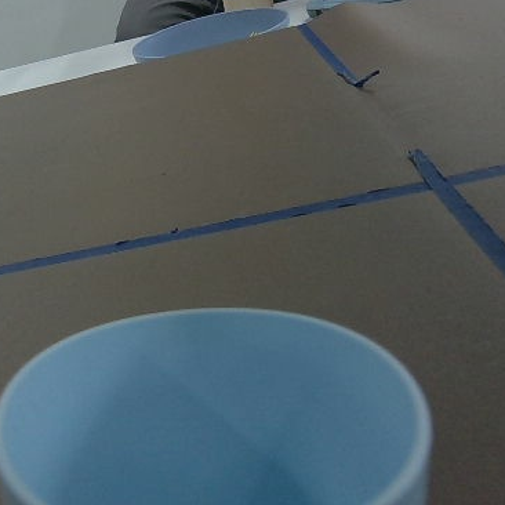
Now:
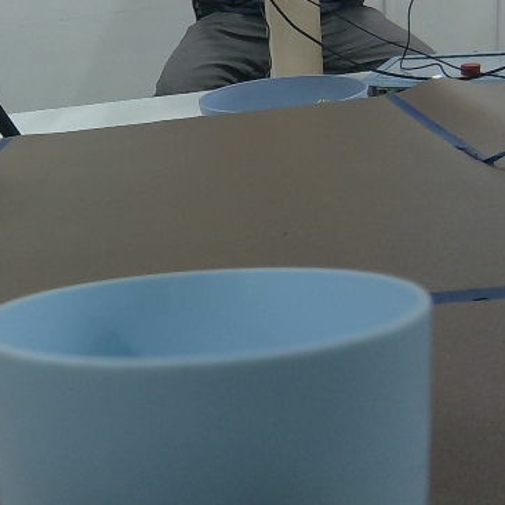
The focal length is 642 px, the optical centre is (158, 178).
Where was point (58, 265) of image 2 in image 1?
out of view
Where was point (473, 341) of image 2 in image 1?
[280, 251]
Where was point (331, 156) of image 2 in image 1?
[228, 94]
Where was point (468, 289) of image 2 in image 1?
[294, 206]
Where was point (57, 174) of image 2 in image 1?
out of view
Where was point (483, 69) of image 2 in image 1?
out of view
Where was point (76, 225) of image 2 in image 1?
out of view
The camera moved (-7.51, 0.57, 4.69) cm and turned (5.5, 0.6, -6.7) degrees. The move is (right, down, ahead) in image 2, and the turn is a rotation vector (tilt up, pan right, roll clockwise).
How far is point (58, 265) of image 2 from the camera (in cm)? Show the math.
In image 1: out of view, so can't triangulate
Depth by eye: about 36.9 cm
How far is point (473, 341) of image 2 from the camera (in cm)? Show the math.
In image 1: (280, 251)
Lens distortion: small
With the camera's turn undone = (280, 251) rotated by (-5.5, -0.6, 6.7) degrees = (262, 328)
Parallax in x = 262 - 473 = -211 px
Pixels from centre = 262 - 158 = 104 px
Depth = (focal length * move right - pixels from centre * move ahead) / parallax = (642 * (-7.51) - 104 * 4.69) / (-211) = (-4821.42 - 487.76) / (-211) = -5309.18 / (-211) = 25.2 cm
